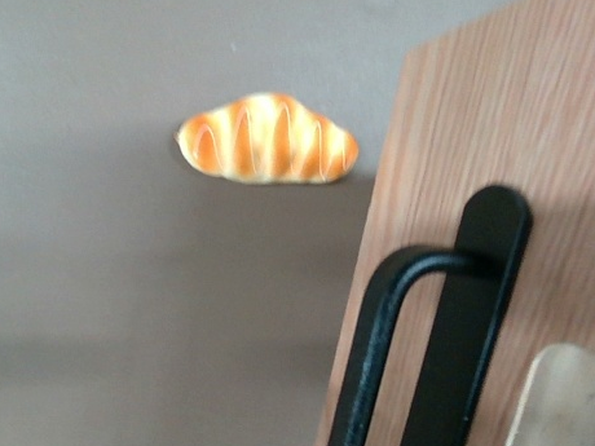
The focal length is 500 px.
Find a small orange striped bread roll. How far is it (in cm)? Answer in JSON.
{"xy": [265, 140], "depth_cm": 35.0}
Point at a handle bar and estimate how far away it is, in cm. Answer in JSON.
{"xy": [379, 357], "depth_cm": 14.7}
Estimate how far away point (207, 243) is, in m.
0.396
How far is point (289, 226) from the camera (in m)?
0.401
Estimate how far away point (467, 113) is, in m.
0.169
